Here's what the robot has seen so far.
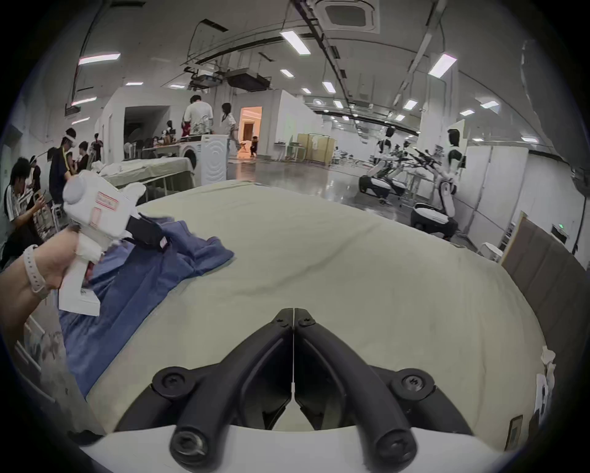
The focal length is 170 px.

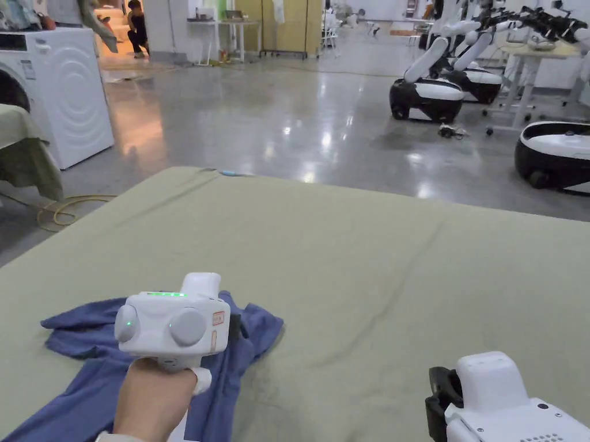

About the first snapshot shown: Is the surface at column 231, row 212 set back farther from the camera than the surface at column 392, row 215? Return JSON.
{"answer": false}
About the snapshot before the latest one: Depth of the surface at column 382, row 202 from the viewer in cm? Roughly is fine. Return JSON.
{"answer_cm": 305}
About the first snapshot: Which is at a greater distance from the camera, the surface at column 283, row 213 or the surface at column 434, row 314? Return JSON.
{"answer": "surface at column 283, row 213"}
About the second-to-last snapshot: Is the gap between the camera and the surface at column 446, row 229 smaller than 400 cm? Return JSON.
{"answer": true}
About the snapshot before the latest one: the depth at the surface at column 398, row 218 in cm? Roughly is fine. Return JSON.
{"answer_cm": 245}
